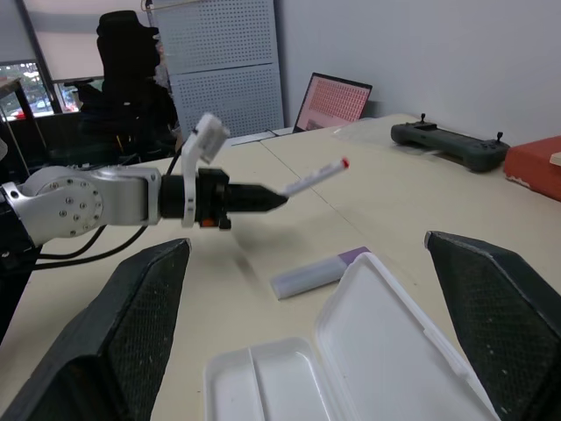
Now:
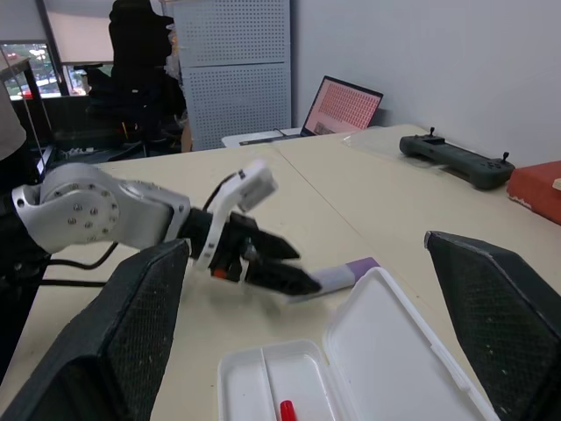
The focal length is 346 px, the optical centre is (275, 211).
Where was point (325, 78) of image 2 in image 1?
[314, 75]
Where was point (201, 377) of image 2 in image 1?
[186, 383]
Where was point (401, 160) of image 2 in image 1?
[393, 148]
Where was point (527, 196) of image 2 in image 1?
[524, 175]
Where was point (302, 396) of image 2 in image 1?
[294, 396]
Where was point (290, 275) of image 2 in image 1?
moved
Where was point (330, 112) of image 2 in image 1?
[320, 109]
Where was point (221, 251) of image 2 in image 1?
moved
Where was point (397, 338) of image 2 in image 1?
[389, 325]
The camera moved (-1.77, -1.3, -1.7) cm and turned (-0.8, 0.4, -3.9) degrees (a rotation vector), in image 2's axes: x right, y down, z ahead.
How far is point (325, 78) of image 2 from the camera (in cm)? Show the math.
Match in image 1: (314, 75)
Lens distortion: small
Corrected for the turn = (314, 75) rotated by (0.8, -0.4, 3.9) degrees = (321, 72)
Disparity in y = 72 - 78 = -6 px, too small to triangulate
Depth by eye ~ 120.4 cm
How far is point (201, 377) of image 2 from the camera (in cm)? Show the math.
Match in image 1: (186, 383)
Lens distortion: small
Corrected for the turn = (186, 383) rotated by (0.8, -0.4, 3.9) degrees = (173, 371)
Disparity in x = 173 - 201 = -28 px
Pixels from centre = 173 - 275 = -102 px
Depth = (focal length * move right - pixels from centre * move ahead) / disparity = (346 * (-1.77) - (-102) * (-1.7)) / (-28) = (-612.42 - 173.4) / (-28) = -785.82 / (-28) = 28.1 cm
